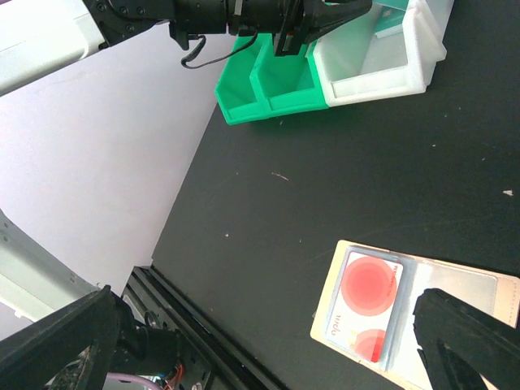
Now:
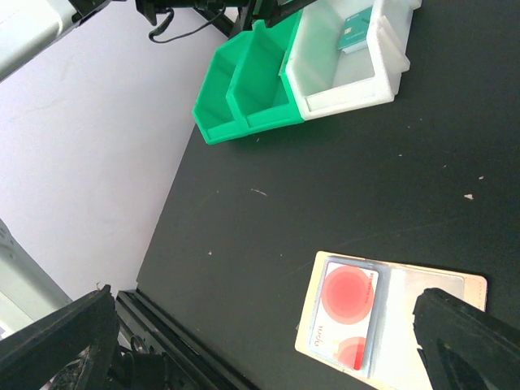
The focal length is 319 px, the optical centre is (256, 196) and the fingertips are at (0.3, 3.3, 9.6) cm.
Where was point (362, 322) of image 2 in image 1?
[382, 315]
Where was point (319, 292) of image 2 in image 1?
[339, 281]
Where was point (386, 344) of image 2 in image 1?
[406, 338]
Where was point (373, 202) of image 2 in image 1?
[401, 193]
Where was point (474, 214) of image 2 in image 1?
[513, 212]
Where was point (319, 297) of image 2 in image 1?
[339, 287]
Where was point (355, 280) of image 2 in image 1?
[378, 272]
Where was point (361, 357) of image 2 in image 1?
[379, 349]
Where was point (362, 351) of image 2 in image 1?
[381, 344]
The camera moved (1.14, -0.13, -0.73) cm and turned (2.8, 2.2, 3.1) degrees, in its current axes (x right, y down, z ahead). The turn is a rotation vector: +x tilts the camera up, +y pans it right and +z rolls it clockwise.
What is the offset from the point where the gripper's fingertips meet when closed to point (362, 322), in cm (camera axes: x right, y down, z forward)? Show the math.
In image 1: (382, 315)
Lens distortion: small, but the point shifts too little to triangulate reliably
Estimated depth ≈ 27.7 cm
Right of the camera ≈ 9.2 cm
Down from the camera ≈ 11.1 cm
Offset = (right, down, depth) - fingertips = (9.2, 11.1, 27.7) - (0.3, 3.3, 9.6) = (8.9, 7.8, 18.1) cm
Between the fingers? no
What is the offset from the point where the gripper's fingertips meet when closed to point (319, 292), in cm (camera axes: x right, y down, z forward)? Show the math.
In image 1: (339, 281)
Lens distortion: small
Corrected for the turn = (339, 281) rotated by (-2.8, -2.2, -3.1) degrees = (332, 293)
Parallax in x = 332 - 319 = 13 px
Pixels from centre = 332 - 256 = 76 px
Depth = (focal length × move right - pixels from centre × move ahead) / parallax = (319 × 1.14 - 76 × (-0.73)) / 13 = (363.66 - (-55.48)) / 13 = 419.14 / 13 = 32.2 cm
Right of the camera = (x - centre x) × depth / focal length = (319 - 256) × 32.2 / 319 = 6.4 cm
Down from the camera = (y - centre y) × depth / focal length = (292 - 196) × 32.2 / 319 = 9.7 cm
Offset = (right, down, depth) - fingertips = (6.4, 9.7, 32.2) - (0.3, 3.3, 9.6) = (6.1, 6.4, 22.6) cm
Between the fingers? no
